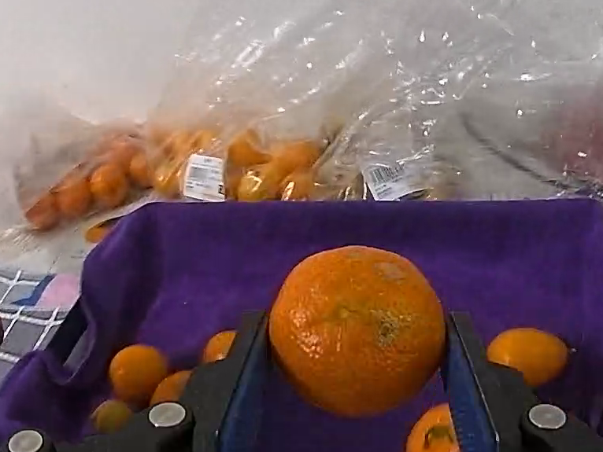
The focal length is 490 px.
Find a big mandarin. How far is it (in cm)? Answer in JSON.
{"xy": [354, 317], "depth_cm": 10.2}
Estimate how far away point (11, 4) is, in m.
0.419
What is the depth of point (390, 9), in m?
0.330
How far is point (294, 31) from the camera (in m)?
0.360
